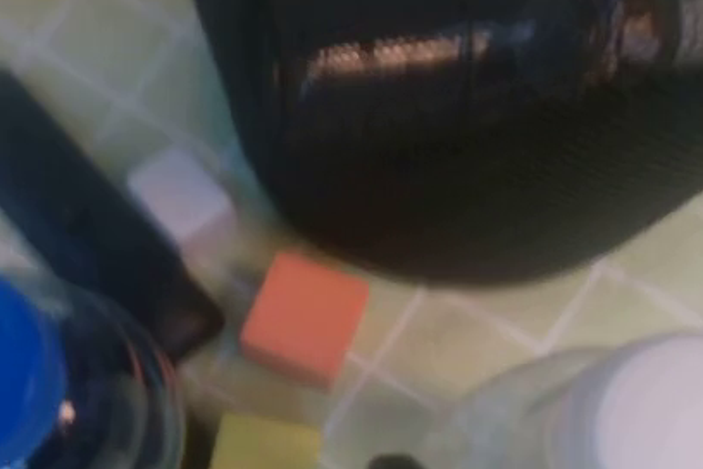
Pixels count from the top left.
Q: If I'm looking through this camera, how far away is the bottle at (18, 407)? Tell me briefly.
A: The bottle at (18, 407) appears at a camera distance of 0.191 m.
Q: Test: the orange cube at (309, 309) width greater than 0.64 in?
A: yes
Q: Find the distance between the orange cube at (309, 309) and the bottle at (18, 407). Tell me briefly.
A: The distance from the orange cube at (309, 309) to the bottle at (18, 407) is 0.194 m.
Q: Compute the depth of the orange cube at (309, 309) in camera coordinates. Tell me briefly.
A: From the lens, the orange cube at (309, 309) is about 0.370 m away.
